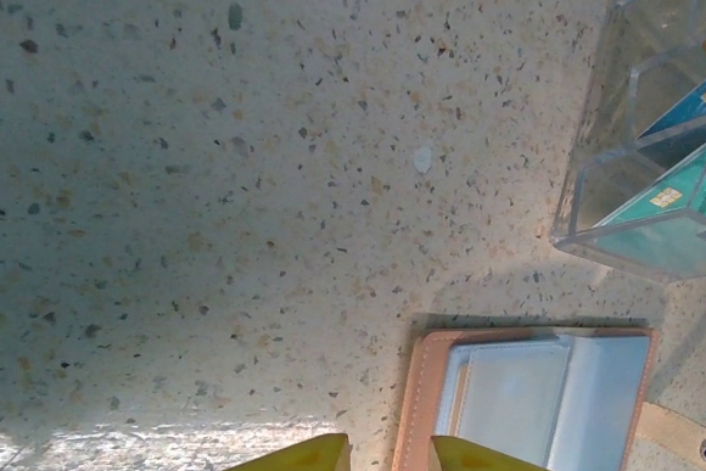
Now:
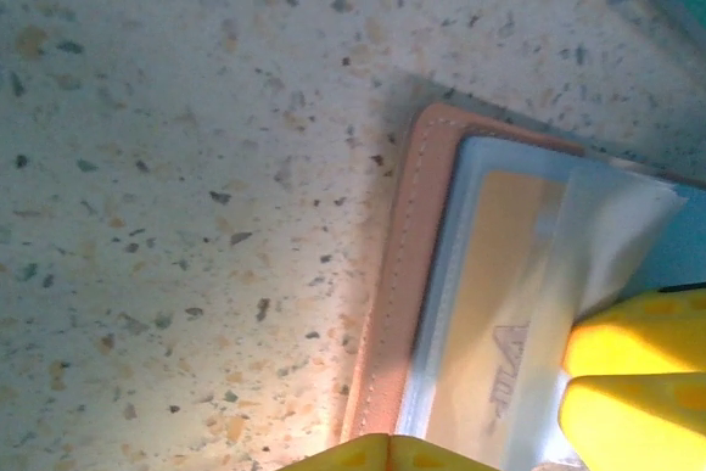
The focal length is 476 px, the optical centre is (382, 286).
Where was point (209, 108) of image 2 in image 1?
[332, 352]
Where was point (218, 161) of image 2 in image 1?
[333, 376]
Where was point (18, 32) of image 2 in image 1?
[259, 338]
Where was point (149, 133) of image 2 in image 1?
[304, 369]
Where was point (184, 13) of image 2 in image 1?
[325, 313]
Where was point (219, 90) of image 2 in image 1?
[337, 343]
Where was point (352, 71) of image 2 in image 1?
[401, 319]
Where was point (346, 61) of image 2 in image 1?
[398, 315]
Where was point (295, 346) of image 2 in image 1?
[365, 470]
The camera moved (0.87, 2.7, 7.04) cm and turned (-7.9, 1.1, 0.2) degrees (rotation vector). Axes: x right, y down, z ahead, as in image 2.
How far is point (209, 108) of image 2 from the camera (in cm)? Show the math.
Same point in image 1: (332, 352)
Lens distortion: small
Corrected for the turn = (332, 352) rotated by (7.9, -1.1, -0.2) degrees = (323, 286)
Parallax in y = 286 − 108 = 178 px
Pixels from centre = 286 − 286 = 0 px
Depth = (focal length × move down − pixels from centre × move ahead) / parallax = (476 × 2.7 − 0 × 7.04) / 178 = (1285.2 − 0) / 178 = 1285.2 / 178 = 7.2 cm
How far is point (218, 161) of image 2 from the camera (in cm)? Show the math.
Same point in image 1: (333, 376)
Lens distortion: small
Corrected for the turn = (333, 376) rotated by (7.9, -1.1, -0.2) degrees = (325, 310)
Parallax in y = 310 − 161 = 149 px
Pixels from centre = 310 − 286 = 24 px
Depth = (focal length × move down − pixels from centre × move ahead) / parallax = (476 × 2.7 − 24 × 7.04) / 149 = (1285.2 − 168.96) / 149 = 1116.24 / 149 = 7.5 cm
